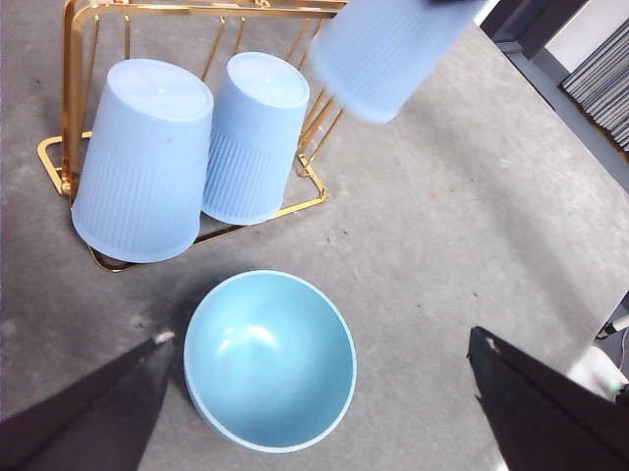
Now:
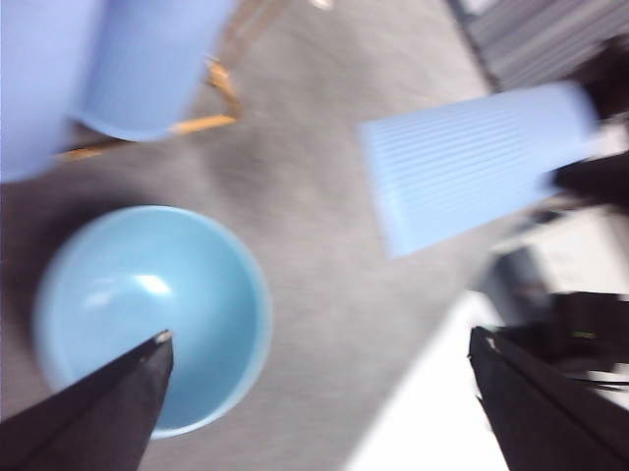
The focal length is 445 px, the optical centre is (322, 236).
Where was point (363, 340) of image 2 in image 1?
[462, 391]
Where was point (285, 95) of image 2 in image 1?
[366, 176]
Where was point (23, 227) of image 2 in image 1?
[171, 295]
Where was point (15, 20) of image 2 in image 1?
[164, 150]
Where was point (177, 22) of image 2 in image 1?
[267, 134]
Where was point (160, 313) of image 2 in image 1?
[270, 358]
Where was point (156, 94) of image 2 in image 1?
[258, 187]
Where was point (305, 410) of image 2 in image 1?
[406, 455]
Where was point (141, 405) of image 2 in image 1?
on the gripper
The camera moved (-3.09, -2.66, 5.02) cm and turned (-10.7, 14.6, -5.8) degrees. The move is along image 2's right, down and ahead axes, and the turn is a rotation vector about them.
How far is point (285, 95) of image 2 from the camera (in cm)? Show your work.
In image 1: (366, 176)
Lens distortion: small
Without the rotation = (366, 176) rotated by (10.7, -14.6, 5.8) degrees = (262, 86)
Parallax in x = 262 − 285 = -23 px
Pixels from centre = 262 − 322 = -60 px
Depth = (focal length × move right − pixels from centre × move ahead) ÷ parallax = (445 × (-3.09) − (-60) × 5.02) ÷ (-23) = (-1375.05 − (-301.2)) ÷ (-23) = -1073.85 ÷ (-23) = 46.7 cm
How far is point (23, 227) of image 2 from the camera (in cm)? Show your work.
In image 1: (171, 295)
Lens distortion: small
Without the rotation = (171, 295) rotated by (10.7, -14.6, 5.8) degrees = (28, 190)
Parallax in y = 190 − 227 = -37 px
Pixels from centre = 190 − 236 = -46 px
Depth = (focal length × move down − pixels from centre × move ahead) ÷ parallax = (445 × (-2.66) − (-46) × 5.02) ÷ (-37) = (-1183.7 − (-230.92)) ÷ (-37) = -952.78 ÷ (-37) = 25.8 cm
